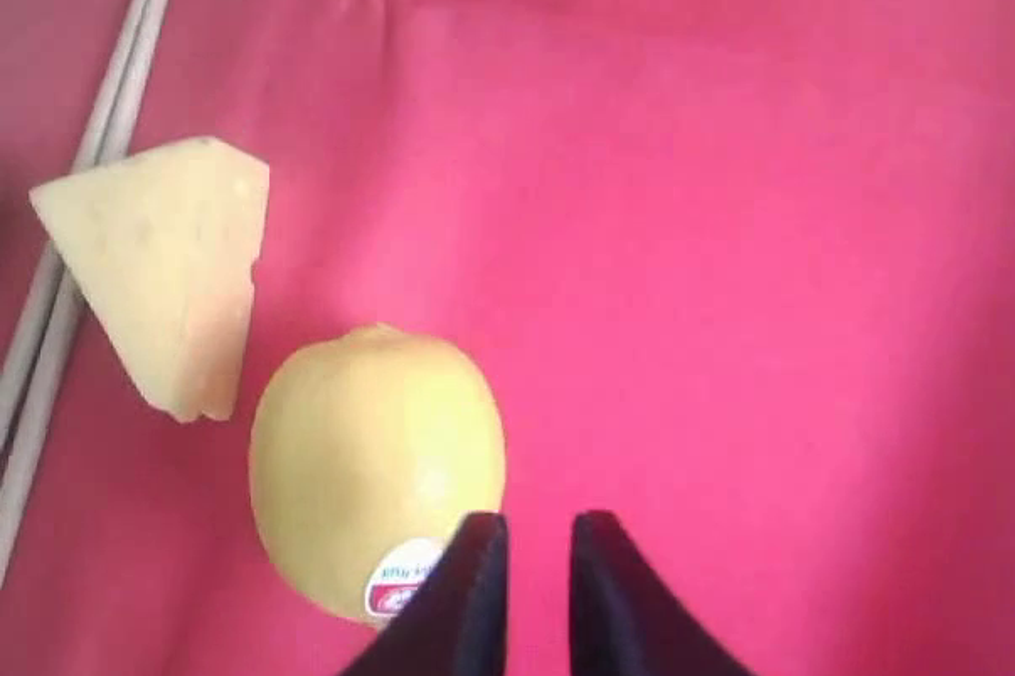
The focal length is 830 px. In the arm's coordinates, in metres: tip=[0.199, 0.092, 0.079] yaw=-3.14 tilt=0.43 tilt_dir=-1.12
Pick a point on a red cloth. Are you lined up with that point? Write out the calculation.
Red cloth: at (738, 224)
Where the gripper would land: (597, 477)
Error right in the image ≈ 0.034 m
Error up in the image ≈ 0.066 m
Image right, in the arm's axes = (cos(yaw), sin(yaw)) = (cos(-3.14), sin(-3.14)) = (-1.000, -0.002)
Image up, in the arm's axes = (-sin(yaw), cos(yaw)) = (0.002, -1.000)
Move = error right × image right + error up × image up = 0.034 × (-1.000, -0.002) + 0.066 × (0.002, -1.000) = (-0.034, -0.066) m
Goal = tip + move = (0.199, 0.092) + (-0.034, -0.066) = (0.165, 0.026) m
Distance to move = √((-0.034)² + (-0.066)²) = 0.074 m
Lined up (within 0.02 m)? 0.074 ≥ 0.02, so no
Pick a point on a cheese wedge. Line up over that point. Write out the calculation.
Cheese wedge: at (155, 231)
Where the gripper would land: (597, 477)
Error right in the image ≈ -0.107 m
Error up in the image ≈ 0.059 m
Image right, in the arm's axes = (cos(yaw), sin(yaw)) = (cos(-3.14), sin(-3.14)) = (-1.000, -0.002)
Image up, in the arm's axes = (-sin(yaw), cos(yaw)) = (0.002, -1.000)
Move = error right × image right + error up × image up = -0.107 × (-1.000, -0.002) + 0.059 × (0.002, -1.000) = (0.107, -0.059) m
Goal = tip + move = (0.199, 0.092) + (0.107, -0.059) = (0.306, 0.033) m
Distance to move = √(0.107² + (-0.059)²) = 0.122 m
Already lined up (within 0.02 m)? 0.122 ≥ 0.02, so no
